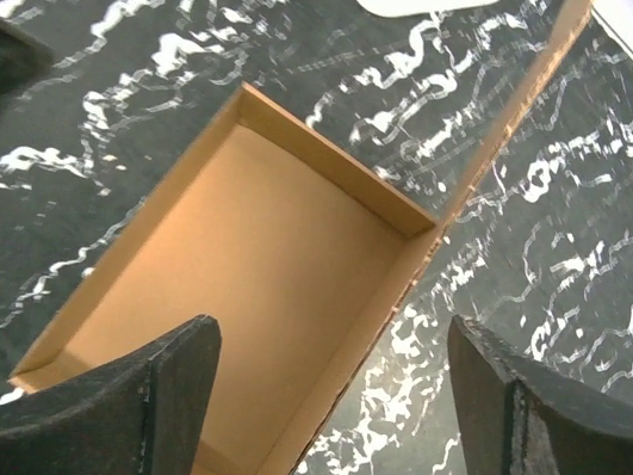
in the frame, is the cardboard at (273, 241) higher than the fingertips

Yes.

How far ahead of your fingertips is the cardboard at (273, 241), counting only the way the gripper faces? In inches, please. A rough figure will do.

8 inches.

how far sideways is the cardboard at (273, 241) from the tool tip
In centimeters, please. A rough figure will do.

Left 6 centimeters.

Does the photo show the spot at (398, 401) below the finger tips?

Yes.

